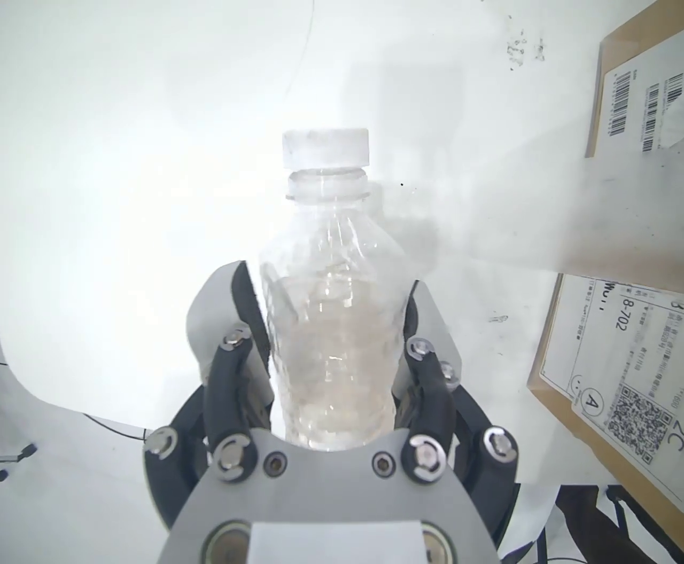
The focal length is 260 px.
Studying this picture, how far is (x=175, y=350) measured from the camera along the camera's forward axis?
20.2cm

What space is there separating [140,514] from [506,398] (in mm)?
1725

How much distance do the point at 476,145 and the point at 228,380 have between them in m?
0.181

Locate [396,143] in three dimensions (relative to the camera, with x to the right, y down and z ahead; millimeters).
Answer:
(39, -87, 155)

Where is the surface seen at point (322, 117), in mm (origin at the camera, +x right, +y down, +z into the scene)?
(-6, -103, 154)

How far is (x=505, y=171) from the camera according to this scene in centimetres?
15.4

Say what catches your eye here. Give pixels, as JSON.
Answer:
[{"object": "clear bottle", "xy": [326, 160]}]

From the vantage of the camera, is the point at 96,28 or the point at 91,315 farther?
the point at 91,315

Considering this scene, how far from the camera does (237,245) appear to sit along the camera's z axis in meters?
0.178

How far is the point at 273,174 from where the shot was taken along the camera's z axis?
165mm

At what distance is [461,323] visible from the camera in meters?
0.179

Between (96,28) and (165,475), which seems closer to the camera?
(165,475)

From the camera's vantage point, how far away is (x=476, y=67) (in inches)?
5.55

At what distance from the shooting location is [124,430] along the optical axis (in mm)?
1016

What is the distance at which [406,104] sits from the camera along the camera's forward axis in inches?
5.87

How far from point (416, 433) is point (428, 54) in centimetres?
19.3

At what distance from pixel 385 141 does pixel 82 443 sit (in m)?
1.677

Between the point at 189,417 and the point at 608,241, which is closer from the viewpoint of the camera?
the point at 189,417
